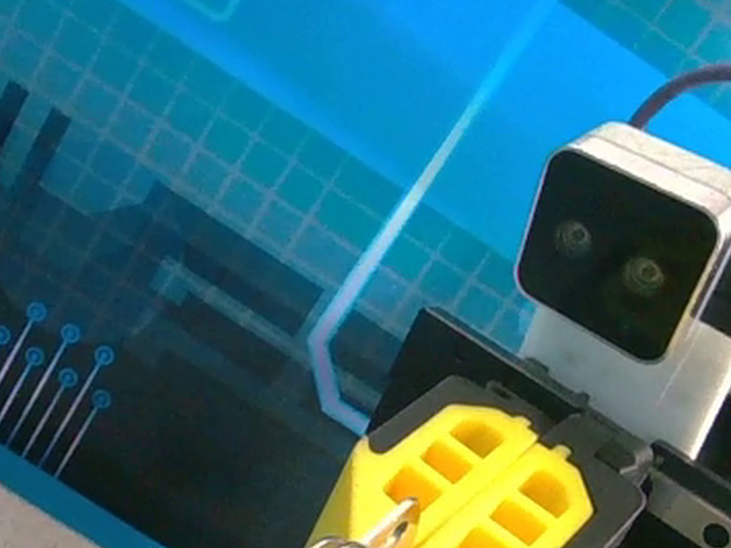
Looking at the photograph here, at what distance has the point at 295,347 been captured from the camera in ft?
2.338

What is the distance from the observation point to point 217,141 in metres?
0.683

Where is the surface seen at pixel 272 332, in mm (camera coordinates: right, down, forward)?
(-83, 53, 712)

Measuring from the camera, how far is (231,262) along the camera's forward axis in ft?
2.305

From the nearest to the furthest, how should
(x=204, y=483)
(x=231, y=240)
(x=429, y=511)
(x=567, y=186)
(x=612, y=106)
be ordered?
(x=429, y=511), (x=567, y=186), (x=612, y=106), (x=231, y=240), (x=204, y=483)

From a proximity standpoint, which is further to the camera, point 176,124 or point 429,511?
point 176,124

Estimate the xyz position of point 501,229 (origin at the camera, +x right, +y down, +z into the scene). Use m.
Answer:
(0.114, -0.036, 0.678)

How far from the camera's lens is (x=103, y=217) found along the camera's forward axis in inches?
27.74

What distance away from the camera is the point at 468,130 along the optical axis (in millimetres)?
664

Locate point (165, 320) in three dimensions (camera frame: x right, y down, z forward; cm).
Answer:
(-18.0, 4.2, 71.8)

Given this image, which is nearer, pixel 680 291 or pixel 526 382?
pixel 680 291

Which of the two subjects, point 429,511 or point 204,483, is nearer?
point 429,511

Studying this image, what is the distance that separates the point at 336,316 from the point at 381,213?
0.324 ft

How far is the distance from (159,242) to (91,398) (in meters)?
0.166

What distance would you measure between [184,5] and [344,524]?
0.594m

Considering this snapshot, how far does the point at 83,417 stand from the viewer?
743 mm

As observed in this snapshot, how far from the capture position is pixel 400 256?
68.9 centimetres

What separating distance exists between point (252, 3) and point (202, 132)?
0.113m

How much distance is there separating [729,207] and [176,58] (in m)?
0.581

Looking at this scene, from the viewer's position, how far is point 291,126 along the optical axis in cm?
67.5

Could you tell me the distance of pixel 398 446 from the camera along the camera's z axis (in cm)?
16.8

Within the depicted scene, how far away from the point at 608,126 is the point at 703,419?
0.250 feet

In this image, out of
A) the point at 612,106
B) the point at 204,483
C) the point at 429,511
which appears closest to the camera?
the point at 429,511
